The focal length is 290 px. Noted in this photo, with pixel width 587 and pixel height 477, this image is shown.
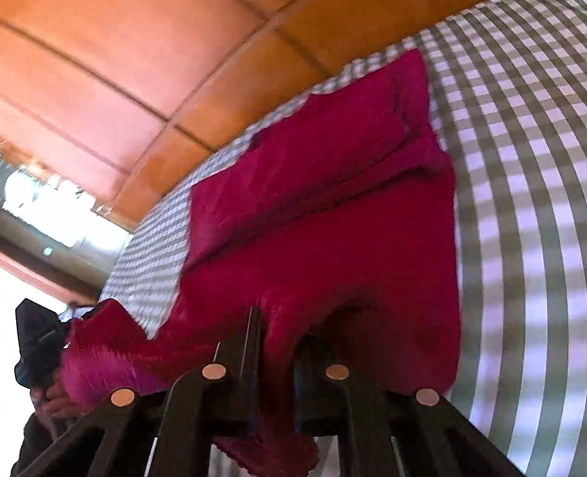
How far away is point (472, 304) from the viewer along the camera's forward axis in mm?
157

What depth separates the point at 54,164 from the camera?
3.076 feet

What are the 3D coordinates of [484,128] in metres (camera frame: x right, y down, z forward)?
(0.168, -0.095, 0.206)

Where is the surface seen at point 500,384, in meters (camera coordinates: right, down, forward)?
(0.116, 0.078, 0.118)

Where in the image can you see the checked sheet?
(558,162)

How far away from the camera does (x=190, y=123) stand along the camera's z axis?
0.684 metres

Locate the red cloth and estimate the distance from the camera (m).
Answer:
(318, 220), 0.286 m

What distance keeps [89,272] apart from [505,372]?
3614mm

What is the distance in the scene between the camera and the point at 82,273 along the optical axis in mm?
2725

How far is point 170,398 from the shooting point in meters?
0.063

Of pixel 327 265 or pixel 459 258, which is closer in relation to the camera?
pixel 459 258

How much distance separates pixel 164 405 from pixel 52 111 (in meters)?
1.109

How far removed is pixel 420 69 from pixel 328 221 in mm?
209

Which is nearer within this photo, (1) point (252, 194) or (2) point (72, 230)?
(1) point (252, 194)

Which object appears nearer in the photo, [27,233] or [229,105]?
[229,105]

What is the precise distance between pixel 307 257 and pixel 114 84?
71.2 cm

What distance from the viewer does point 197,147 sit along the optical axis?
29.48 inches

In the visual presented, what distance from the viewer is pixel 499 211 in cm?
17.0

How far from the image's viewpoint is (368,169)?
0.259m
